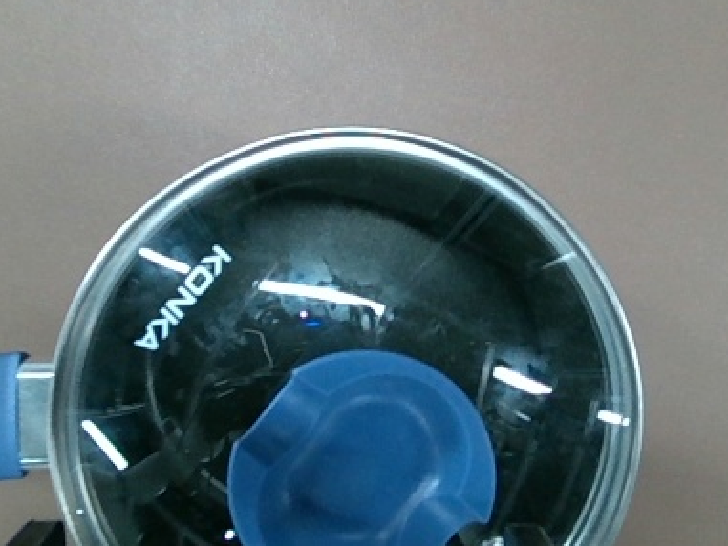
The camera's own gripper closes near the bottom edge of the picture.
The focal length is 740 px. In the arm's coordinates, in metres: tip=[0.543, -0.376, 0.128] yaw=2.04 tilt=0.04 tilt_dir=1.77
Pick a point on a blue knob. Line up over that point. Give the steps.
Blue knob: at (364, 474)
Spot straight below the gripper: (288, 531)
Offset right in the picture ≈ 0.019 m
Offset up in the picture ≈ 0.011 m
Picture right, in the arm's axes = (cos(yaw), sin(yaw)) = (cos(2.04), sin(2.04)) = (-0.452, 0.892)
Picture up, in the arm's axes = (-sin(yaw), cos(yaw)) = (-0.892, -0.452)
Move = offset right * picture right + offset up * picture up = 0.019 * (-0.452, 0.892) + 0.011 * (-0.892, -0.452) = (-0.018, 0.012) m
New position = tip + move = (0.543, -0.376) + (-0.018, 0.012) = (0.525, -0.364) m
Distance to move = sqrt((-0.018)^2 + 0.012^2) = 0.022 m
Lined up to begin with (within 0.02 m)? 0.022 >= 0.02, so no
